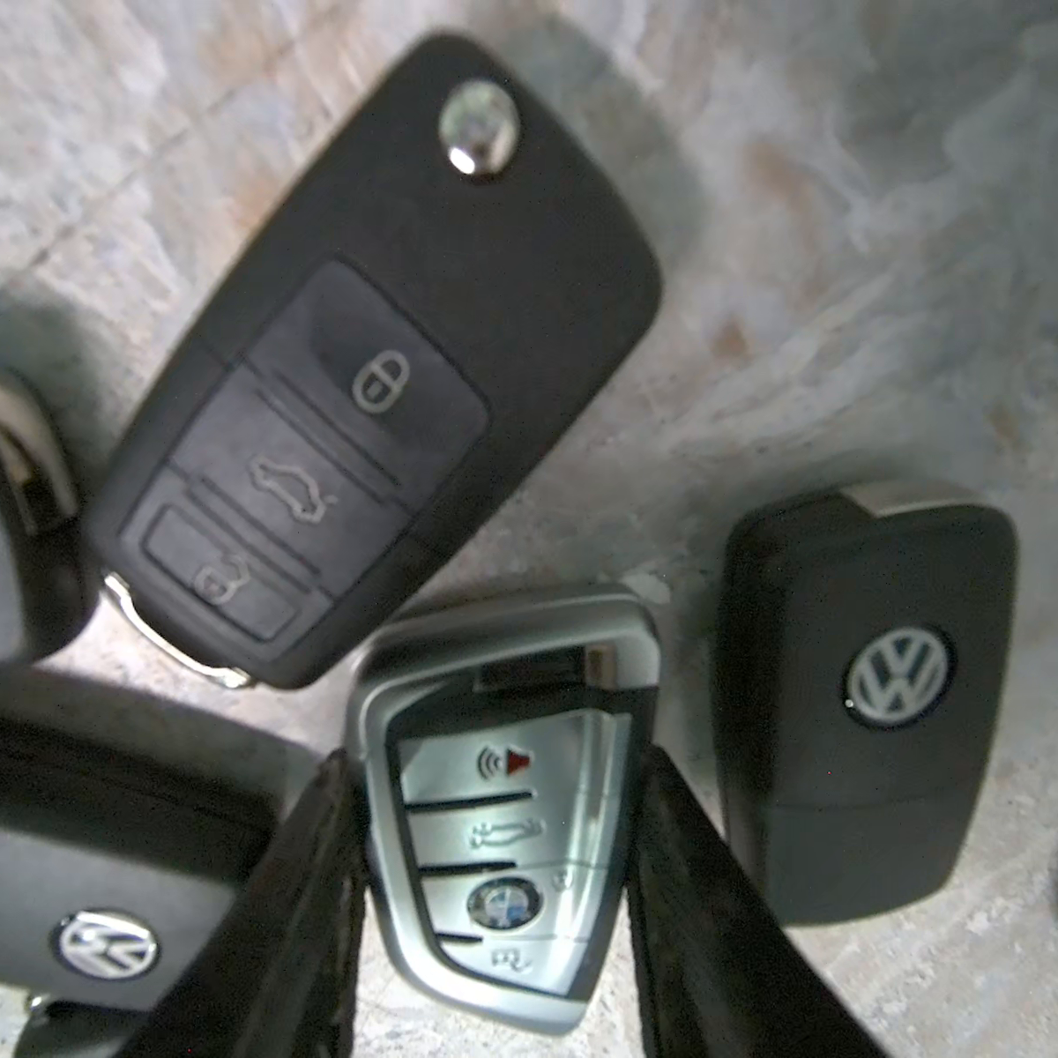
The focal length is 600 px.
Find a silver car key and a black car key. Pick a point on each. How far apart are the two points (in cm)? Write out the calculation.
Silver car key: pixel (507, 692), depth ≈ 7.7 cm
Black car key: pixel (872, 575), depth ≈ 7.1 cm
Difference across the image ≈ 4.6 cm
Depth difference = 7.7 − 7.1 = 0.6 cm
Distance = √(difference across the image² + depth difference²) = √(4.6² + 0.6²) = 4.6 cm
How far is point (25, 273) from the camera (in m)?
0.068
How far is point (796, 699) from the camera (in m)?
0.075
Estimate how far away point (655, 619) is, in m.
0.086
